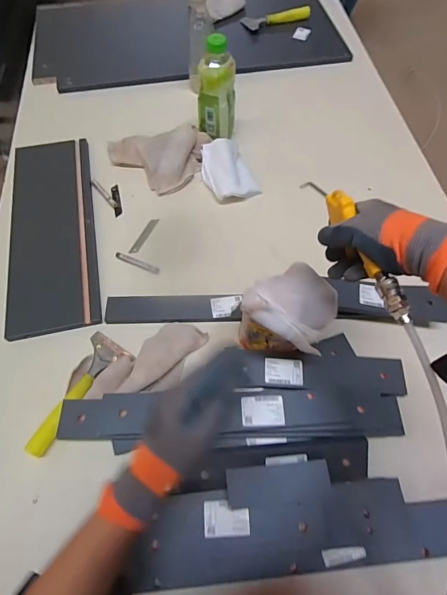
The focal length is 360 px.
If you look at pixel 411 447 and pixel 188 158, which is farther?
pixel 188 158

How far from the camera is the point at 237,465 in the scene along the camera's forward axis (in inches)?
20.22

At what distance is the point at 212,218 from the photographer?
85.3 cm

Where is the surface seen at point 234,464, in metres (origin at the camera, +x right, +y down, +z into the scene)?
(0.016, 0.241, 0.515)

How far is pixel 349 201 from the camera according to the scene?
0.405 meters

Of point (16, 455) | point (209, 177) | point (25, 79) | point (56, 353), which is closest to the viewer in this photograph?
point (16, 455)

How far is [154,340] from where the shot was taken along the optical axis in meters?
0.632

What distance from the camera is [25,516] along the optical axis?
53.8 cm

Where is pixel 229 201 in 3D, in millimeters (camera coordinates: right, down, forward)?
(13, -220, 815)

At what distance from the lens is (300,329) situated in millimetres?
474

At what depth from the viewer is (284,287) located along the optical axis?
0.490 m

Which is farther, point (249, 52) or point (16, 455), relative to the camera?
point (249, 52)

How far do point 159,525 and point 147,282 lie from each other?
42.0cm

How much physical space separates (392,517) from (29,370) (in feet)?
2.068

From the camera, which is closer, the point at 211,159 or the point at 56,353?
the point at 56,353

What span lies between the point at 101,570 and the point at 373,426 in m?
0.408

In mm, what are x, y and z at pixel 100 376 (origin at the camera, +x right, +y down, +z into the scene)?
(-209, 134, 606)

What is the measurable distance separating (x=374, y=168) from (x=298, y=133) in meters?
0.231

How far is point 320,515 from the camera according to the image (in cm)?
48.9

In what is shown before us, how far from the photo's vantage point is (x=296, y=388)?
0.573 metres

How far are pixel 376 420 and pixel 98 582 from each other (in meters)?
0.421

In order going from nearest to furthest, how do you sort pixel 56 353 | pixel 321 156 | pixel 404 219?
1. pixel 404 219
2. pixel 56 353
3. pixel 321 156

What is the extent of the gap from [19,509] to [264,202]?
776mm
